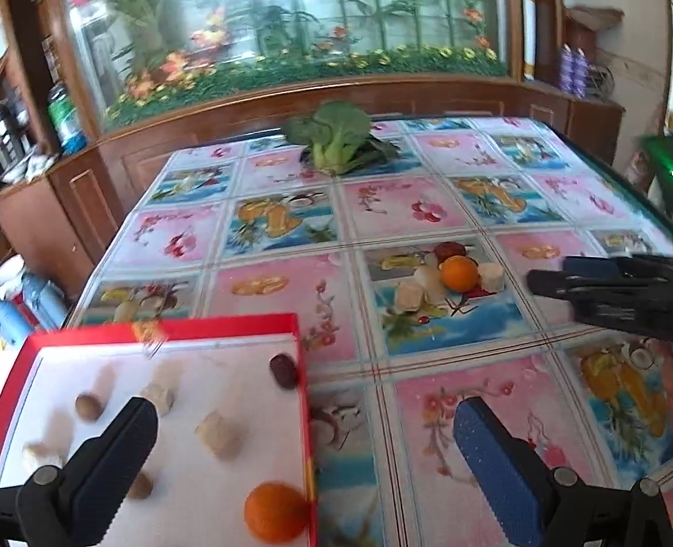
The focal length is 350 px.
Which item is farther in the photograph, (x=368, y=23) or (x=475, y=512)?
(x=368, y=23)

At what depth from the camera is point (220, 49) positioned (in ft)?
3.498

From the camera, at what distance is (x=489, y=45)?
116.9 cm

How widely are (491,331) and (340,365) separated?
0.401 feet

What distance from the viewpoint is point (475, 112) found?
129.5 centimetres

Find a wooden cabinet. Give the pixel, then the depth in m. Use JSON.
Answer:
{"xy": [366, 101], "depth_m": 1.223}

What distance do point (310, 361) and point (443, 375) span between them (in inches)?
3.81

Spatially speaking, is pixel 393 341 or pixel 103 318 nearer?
pixel 393 341

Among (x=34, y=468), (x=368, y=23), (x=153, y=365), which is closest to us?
(x=34, y=468)

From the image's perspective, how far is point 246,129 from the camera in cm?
121.8

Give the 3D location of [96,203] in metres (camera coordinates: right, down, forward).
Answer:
(-0.983, -0.312, 1.202)

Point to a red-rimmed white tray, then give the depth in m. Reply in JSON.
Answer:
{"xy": [303, 382], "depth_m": 0.205}

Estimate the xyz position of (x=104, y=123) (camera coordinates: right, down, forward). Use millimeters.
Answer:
(-914, -633, 1112)

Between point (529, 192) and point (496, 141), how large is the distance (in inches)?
7.00

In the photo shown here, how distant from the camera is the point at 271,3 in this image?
1.004 m

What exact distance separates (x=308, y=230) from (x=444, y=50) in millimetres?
1283

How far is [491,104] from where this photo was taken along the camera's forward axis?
128.0cm

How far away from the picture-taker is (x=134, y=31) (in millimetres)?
940

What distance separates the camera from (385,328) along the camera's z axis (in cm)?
27.1
